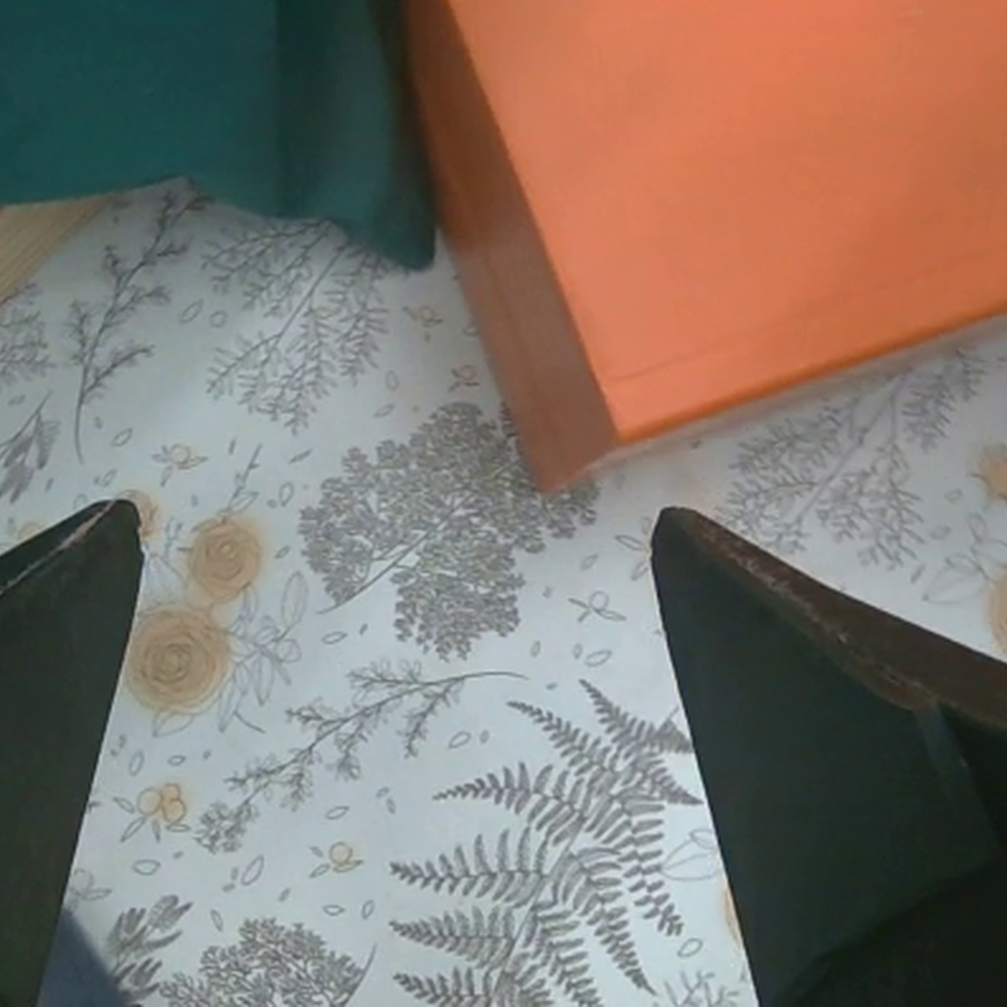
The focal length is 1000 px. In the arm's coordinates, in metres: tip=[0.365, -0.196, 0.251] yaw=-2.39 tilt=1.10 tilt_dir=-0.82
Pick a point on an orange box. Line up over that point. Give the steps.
Orange box: at (805, 82)
Spot straight below the gripper: (393, 588)
Offset right in the image: about 0.105 m
Offset up in the image: about 0.122 m
Image right, in the arm's axes = (cos(yaw), sin(yaw)) = (cos(-2.39), sin(-2.39)) = (-0.731, -0.683)
Image up, in the arm's axes = (-sin(yaw), cos(yaw)) = (0.683, -0.731)
Move = offset right * image right + offset up * image up = 0.105 * (-0.731, -0.683) + 0.122 * (0.683, -0.731) = (0.007, -0.161) m
New position = tip + move = (0.365, -0.196) + (0.007, -0.161) = (0.372, -0.357) m
Distance to move = sqrt(0.007^2 + (-0.161)^2) = 0.161 m
Lined up to begin with (within 0.02 m)? 0.161 >= 0.02, so no
